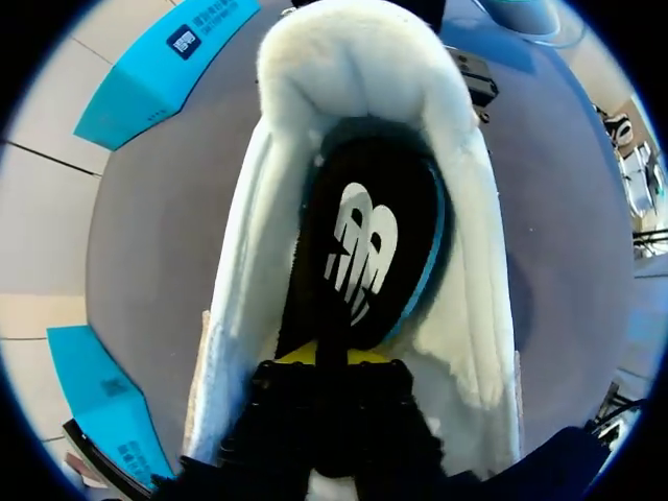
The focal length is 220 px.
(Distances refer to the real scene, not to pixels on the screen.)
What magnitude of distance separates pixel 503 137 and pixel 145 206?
0.379 m

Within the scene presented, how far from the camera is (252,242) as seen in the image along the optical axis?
2.50 inches

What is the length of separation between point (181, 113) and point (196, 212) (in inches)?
7.17

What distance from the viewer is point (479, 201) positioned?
48mm

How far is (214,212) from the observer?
0.541 feet

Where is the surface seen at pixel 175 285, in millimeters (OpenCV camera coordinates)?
(-148, 28, 170)

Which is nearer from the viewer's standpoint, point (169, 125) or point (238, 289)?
point (238, 289)

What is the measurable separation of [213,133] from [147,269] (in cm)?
16.5

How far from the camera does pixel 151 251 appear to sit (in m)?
0.183

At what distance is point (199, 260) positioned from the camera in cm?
16.4

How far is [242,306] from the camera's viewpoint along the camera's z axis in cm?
6.2

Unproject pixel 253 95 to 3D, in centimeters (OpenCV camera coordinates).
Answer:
(-8.2, -16.6, 17.3)

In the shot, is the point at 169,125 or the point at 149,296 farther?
the point at 169,125

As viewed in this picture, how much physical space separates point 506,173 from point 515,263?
0.067 metres

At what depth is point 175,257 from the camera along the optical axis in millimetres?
172

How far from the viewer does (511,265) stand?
0.374ft

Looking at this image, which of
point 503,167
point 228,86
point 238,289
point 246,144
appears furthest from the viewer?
point 228,86
